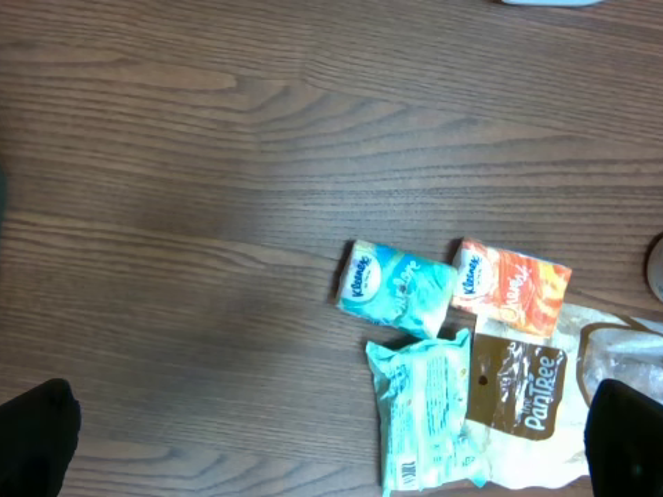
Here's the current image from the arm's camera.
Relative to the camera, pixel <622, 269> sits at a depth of 37 cm.
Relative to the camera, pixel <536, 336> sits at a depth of 35 cm.
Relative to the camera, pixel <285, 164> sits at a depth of 34 cm.
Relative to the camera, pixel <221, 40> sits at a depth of 33 cm.
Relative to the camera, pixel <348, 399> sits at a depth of 35 cm.
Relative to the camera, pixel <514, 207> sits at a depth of 36 cm.
